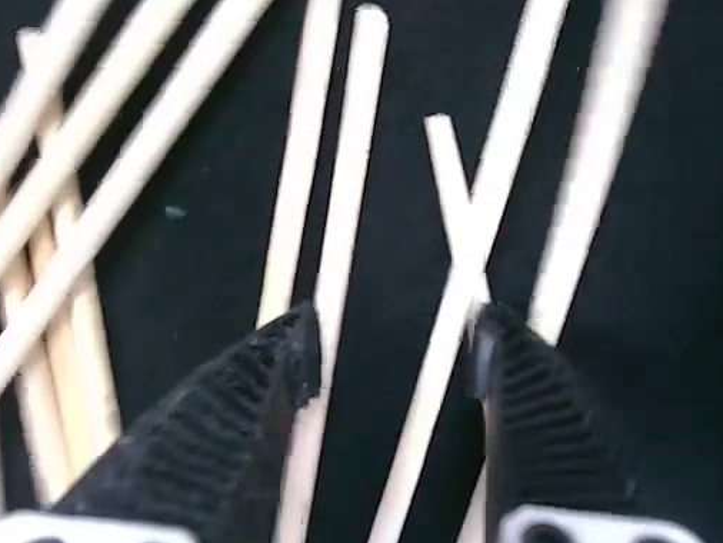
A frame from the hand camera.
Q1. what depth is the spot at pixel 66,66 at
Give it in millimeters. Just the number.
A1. 130

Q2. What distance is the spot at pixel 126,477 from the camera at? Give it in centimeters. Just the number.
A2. 9.1

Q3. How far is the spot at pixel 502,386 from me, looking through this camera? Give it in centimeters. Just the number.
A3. 10.9

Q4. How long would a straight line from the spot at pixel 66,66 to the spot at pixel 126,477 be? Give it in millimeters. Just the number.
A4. 84

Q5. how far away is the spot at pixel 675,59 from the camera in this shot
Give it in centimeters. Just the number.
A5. 12.3

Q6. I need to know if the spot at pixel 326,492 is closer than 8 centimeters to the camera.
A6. no

